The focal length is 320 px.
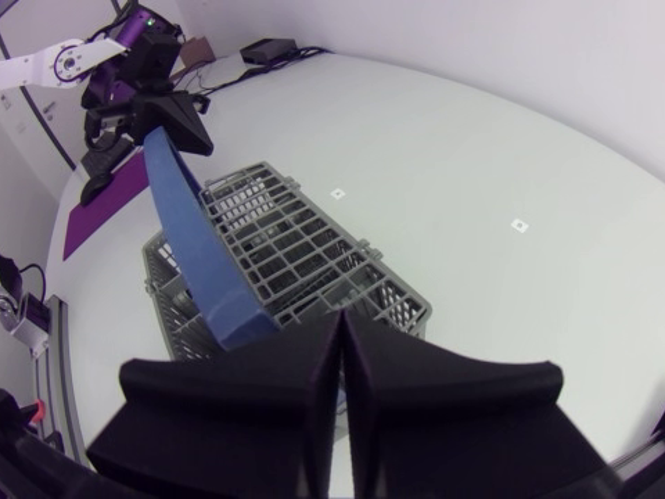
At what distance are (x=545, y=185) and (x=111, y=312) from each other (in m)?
0.645

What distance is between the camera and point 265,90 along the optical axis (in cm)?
73.5

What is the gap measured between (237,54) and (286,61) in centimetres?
51.0

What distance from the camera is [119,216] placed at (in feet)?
1.820

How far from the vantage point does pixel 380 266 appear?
186 millimetres

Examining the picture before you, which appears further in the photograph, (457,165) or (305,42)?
(305,42)

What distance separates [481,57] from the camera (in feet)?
1.528

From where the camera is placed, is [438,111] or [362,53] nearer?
[438,111]

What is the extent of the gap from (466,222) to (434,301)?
107 mm

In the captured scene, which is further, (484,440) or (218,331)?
(218,331)

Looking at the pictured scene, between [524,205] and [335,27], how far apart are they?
73.2 cm

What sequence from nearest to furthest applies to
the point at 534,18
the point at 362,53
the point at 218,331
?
1. the point at 218,331
2. the point at 534,18
3. the point at 362,53

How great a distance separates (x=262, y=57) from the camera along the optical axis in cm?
86.8

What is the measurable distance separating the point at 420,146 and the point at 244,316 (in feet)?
1.385

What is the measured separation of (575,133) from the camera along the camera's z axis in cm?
37.4

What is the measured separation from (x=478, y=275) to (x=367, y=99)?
0.430 metres

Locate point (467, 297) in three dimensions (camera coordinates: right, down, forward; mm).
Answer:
(130, 48, 284)

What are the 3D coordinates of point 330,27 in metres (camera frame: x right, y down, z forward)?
(-0.013, -0.637, 0.741)

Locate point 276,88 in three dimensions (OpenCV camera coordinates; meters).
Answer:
(-0.149, -0.414, 0.728)

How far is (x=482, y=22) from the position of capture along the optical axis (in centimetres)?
40.4

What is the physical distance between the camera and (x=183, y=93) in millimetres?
284

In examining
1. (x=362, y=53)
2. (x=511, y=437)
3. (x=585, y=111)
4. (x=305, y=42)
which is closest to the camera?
(x=511, y=437)

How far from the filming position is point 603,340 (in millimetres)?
208
